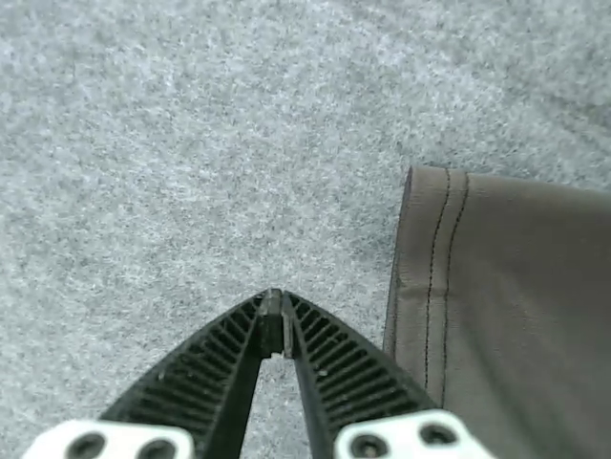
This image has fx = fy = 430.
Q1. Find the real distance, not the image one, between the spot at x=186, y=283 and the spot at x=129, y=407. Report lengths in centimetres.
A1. 9.5 centimetres.

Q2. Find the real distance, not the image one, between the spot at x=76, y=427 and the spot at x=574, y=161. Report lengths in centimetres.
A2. 16.3 centimetres.

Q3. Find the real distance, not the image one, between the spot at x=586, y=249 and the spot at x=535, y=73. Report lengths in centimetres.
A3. 6.4 centimetres.

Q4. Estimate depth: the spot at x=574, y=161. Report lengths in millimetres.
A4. 150 millimetres.

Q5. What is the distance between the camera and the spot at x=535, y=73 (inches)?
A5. 5.7 inches.

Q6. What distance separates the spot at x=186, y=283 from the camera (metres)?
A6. 0.175 metres.

